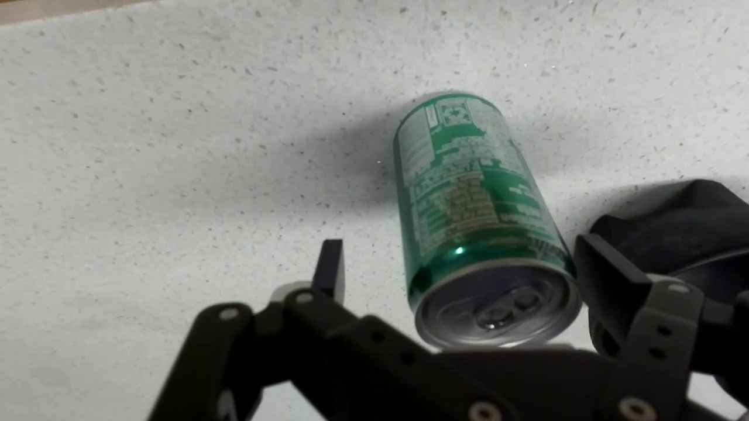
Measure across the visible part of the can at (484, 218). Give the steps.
Real size ~ 5.2 cm
Opposite edges: (401, 226), (549, 212)
Size in the image = sqrt((549 - 401)**2 + (226 - 212)**2) = 149 px
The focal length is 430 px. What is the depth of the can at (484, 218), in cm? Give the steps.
Depth = focal length * real size / size in the image = 430 * 5.2 / 149 = 15.0 cm
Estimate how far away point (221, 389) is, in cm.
8.4
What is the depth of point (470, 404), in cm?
7.2
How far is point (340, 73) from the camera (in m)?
0.19
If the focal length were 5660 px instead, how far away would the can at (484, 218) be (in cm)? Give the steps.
Depth = focal length * real size / size in the image = 5660 * 5.2 / 149 = 197.5 cm
